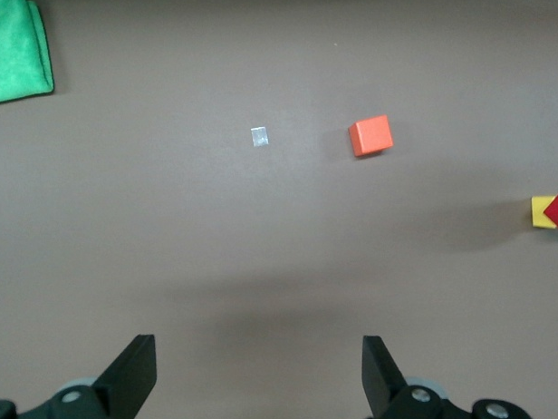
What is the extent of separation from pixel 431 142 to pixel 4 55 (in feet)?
2.278

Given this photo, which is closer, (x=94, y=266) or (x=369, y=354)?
(x=369, y=354)

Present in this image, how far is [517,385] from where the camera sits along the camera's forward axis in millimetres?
605

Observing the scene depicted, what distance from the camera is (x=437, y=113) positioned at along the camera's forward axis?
58.5cm

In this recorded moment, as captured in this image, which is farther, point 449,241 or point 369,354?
point 449,241

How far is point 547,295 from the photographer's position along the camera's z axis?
0.602 m

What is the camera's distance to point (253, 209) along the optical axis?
0.580m

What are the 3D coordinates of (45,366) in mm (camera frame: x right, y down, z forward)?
(-387, 261, 579)

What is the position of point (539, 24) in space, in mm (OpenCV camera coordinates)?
(438, -310, 584)

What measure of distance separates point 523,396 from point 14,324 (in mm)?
875

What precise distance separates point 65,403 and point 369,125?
51.0 centimetres

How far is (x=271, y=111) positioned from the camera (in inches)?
22.67

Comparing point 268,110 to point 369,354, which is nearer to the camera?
point 369,354

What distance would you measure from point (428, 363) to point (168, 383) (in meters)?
0.444

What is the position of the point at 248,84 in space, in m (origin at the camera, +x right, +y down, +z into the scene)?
(-0.049, -0.203, 0.573)

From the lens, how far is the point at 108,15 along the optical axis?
1.845 ft

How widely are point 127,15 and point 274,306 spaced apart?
1.742ft

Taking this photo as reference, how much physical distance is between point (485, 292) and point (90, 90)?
74.2 cm

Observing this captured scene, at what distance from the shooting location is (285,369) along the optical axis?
591mm

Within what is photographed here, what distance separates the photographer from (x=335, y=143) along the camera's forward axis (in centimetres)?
58.1

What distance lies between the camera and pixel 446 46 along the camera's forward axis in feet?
1.906
